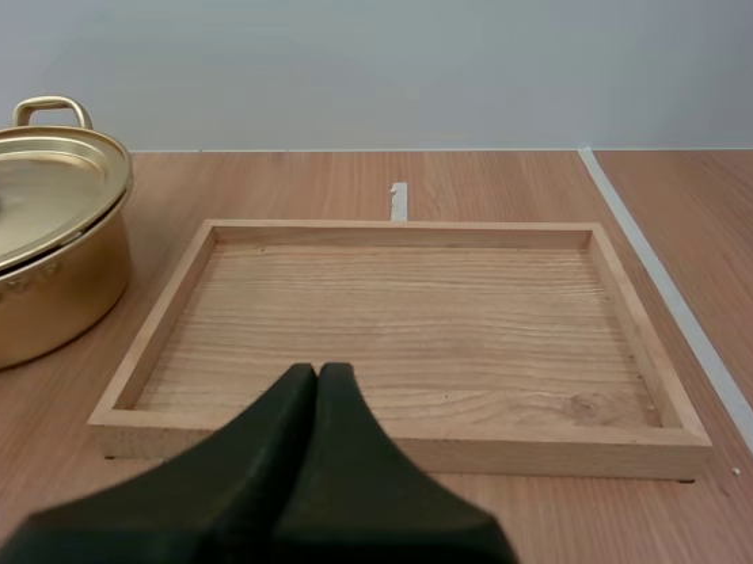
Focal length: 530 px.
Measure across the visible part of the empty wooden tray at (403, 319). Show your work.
Physical span ≈ 26.2 cm
Opposite edges: (136, 335), (666, 353)
Span in pixels = √((666 - 136)² + (353 - 335)²) = 530 px
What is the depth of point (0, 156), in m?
0.34
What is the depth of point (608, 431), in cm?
21.4
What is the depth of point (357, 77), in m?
0.44
